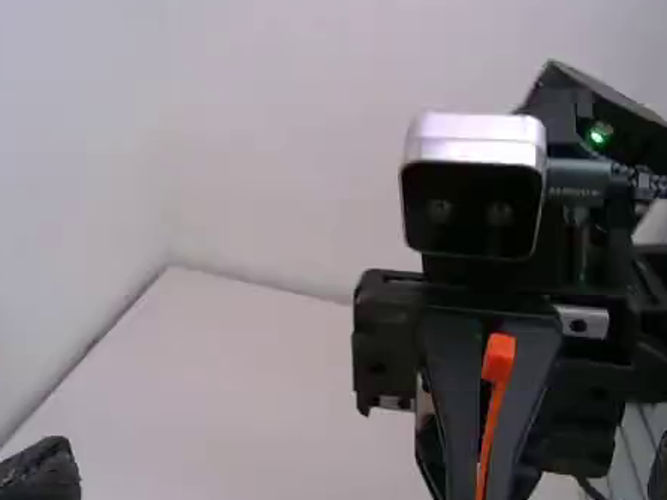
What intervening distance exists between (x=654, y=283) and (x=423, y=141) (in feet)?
0.590

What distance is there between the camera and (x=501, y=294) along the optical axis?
0.211 metres

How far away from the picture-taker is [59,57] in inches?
25.79

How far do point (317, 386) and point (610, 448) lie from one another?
2.093ft

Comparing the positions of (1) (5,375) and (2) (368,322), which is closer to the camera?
(2) (368,322)

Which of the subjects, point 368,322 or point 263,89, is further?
point 263,89

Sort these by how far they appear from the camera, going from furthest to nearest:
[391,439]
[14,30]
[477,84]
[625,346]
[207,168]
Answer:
[207,168], [477,84], [391,439], [14,30], [625,346]

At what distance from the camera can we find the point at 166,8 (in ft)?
2.791

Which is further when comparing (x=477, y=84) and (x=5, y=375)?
(x=477, y=84)

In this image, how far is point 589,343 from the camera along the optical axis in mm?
206

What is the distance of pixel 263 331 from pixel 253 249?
6.33 inches

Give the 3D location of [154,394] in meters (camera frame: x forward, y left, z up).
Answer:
(0.768, 0.231, -0.188)

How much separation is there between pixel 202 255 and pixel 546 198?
2.968 ft

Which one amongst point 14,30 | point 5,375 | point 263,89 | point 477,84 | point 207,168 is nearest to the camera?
point 14,30

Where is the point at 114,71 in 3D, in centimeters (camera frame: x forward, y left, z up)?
(76.6, 28.2, 23.1)

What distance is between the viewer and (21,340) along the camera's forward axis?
2.272 feet

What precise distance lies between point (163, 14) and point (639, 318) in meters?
0.826

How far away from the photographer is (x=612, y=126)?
236 millimetres

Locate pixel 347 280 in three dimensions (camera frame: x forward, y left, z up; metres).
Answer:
(0.995, -0.025, -0.052)

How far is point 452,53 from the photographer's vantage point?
31.22 inches

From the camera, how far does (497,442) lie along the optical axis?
0.528ft

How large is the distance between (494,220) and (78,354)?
0.767 m

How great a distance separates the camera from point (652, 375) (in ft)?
0.874
